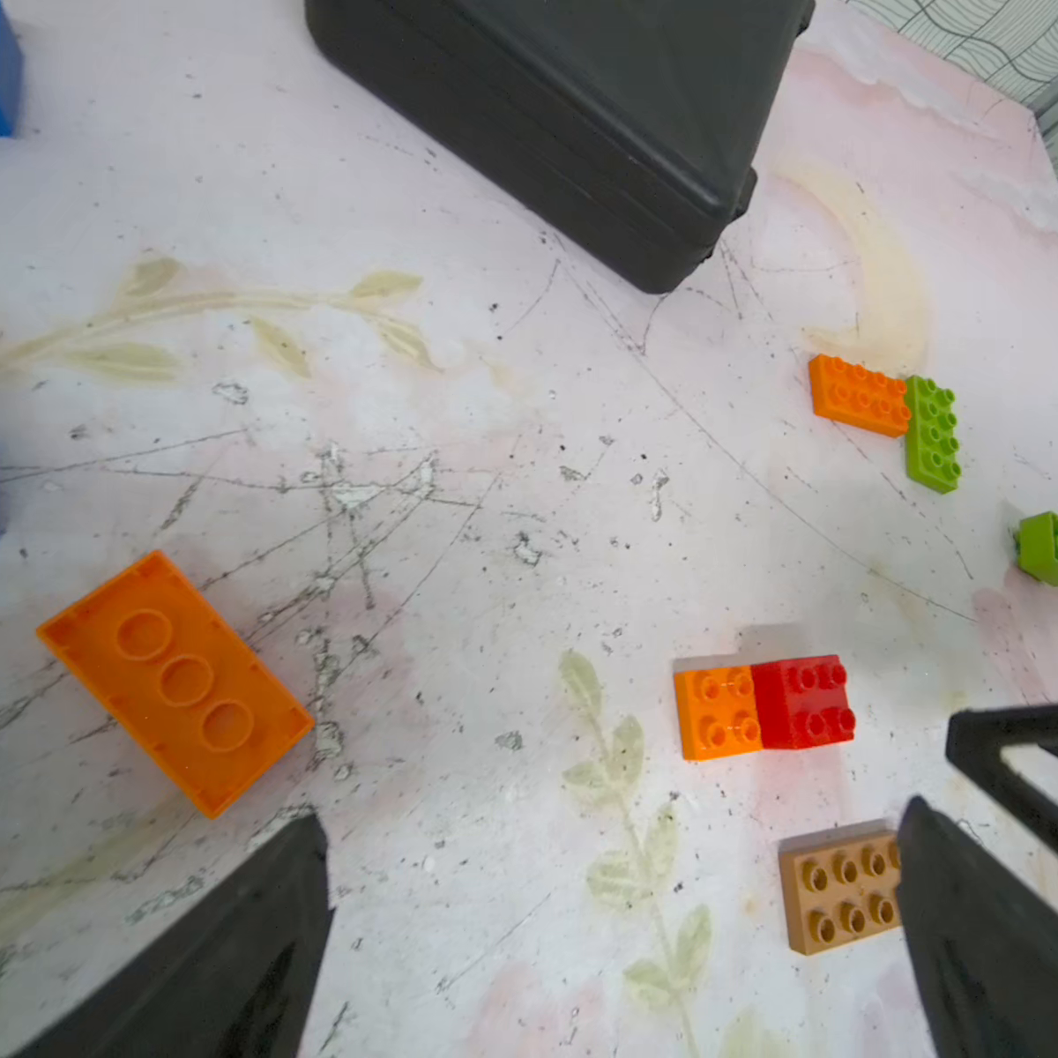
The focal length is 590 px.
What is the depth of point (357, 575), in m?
0.199
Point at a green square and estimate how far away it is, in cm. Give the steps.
Position in the image: (1048, 541)
Edge pixels: (1047, 512), (1054, 585)
Size in pixels = √((1054 - 1047)² + (585 - 512)²) = 73 px
Actual size ≈ 4.2 cm
Depth = focal length · actual size / size in pixels = 590 · 4.2 / 73 = 33.9 cm
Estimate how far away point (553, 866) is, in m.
0.200
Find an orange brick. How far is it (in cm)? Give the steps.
Position in the image: (144, 641)
Edge pixels: (96, 589), (265, 772)
Size in pixels = √((265 - 96)² + (772 - 589)²) = 249 px
Actual size ≈ 6.3 cm
Depth = focal length · actual size / size in pixels = 590 · 6.3 / 249 = 14.9 cm
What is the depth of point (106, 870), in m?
0.152
